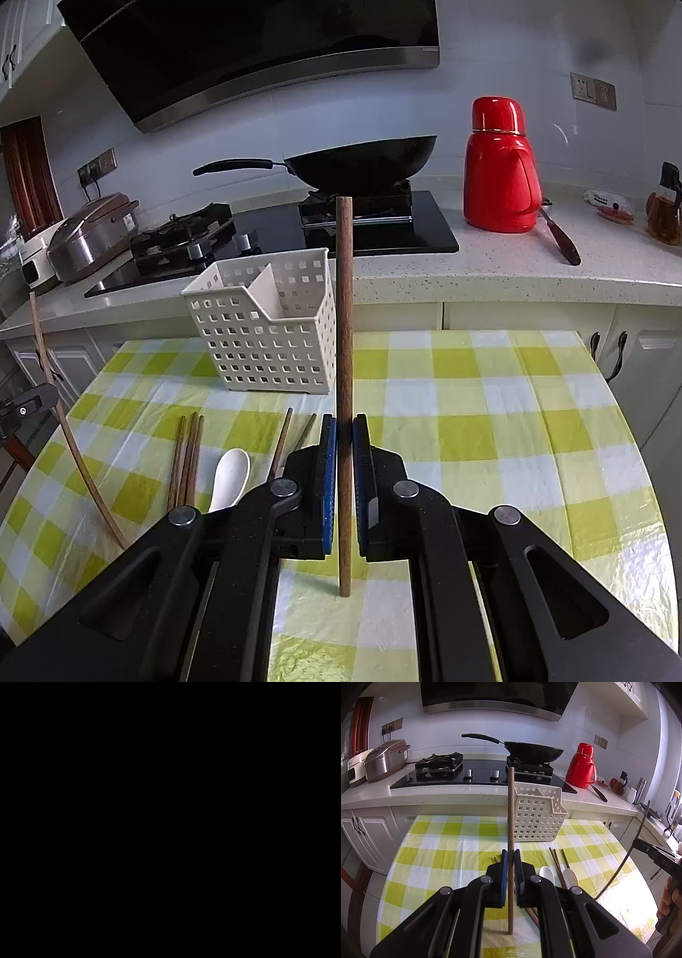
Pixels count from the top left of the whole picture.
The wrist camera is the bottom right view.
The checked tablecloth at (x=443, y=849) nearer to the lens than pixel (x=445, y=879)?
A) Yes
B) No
B
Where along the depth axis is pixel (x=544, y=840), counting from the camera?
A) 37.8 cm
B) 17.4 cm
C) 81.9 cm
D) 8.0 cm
A
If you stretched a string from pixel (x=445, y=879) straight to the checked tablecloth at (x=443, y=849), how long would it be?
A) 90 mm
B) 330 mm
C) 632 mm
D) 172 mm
A
